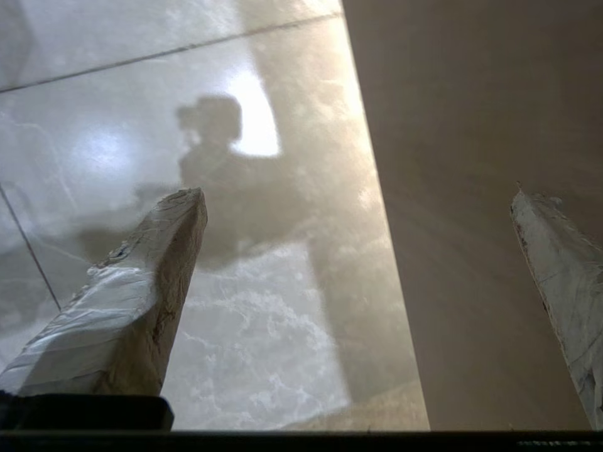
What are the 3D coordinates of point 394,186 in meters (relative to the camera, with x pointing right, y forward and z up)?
(0.074, 0.316, 0.032)

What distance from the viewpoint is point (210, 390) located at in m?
0.602

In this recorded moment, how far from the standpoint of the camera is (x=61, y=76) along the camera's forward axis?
48.2 centimetres

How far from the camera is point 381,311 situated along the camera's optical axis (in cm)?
61.4

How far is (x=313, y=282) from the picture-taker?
23.04 inches

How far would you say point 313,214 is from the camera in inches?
22.13

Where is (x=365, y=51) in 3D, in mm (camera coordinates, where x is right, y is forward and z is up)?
(48, 298, 131)

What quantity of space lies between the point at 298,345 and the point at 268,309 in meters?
0.075

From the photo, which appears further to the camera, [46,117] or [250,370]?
[250,370]

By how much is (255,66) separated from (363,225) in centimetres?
25.7

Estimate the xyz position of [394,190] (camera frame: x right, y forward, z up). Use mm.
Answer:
(75, 319, 28)

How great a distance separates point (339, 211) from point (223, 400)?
33.3cm

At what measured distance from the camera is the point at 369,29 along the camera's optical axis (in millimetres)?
282

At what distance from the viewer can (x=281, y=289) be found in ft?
1.904

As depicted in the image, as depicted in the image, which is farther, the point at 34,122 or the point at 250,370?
the point at 250,370

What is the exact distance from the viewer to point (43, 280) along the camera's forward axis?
535 mm

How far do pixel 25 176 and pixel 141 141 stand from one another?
14.1 centimetres

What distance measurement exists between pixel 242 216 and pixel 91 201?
0.616 ft

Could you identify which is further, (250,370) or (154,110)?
(250,370)

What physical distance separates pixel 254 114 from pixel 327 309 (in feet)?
0.973

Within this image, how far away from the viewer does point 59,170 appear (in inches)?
19.90
